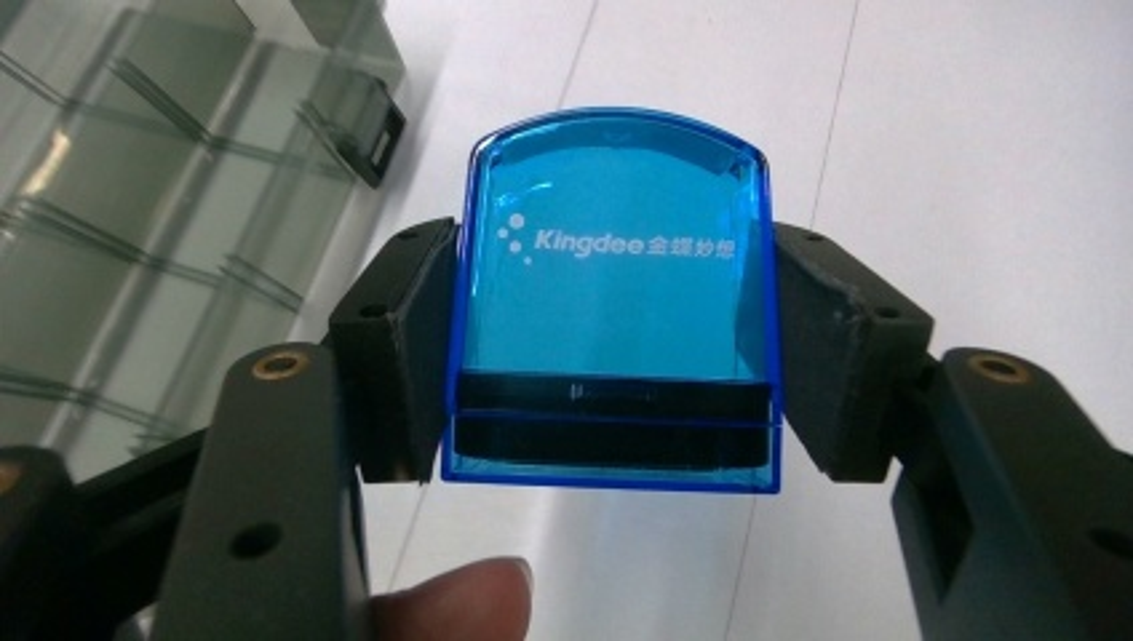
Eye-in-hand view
Looking at the translucent blue box, how wide is it?
(A) 0.4 inches (B) 0.7 inches (C) 1.2 inches (D) 2.0 inches

D

